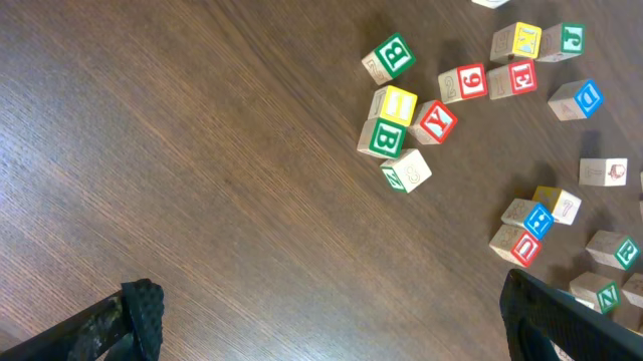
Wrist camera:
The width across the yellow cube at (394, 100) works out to 3.7 cm.
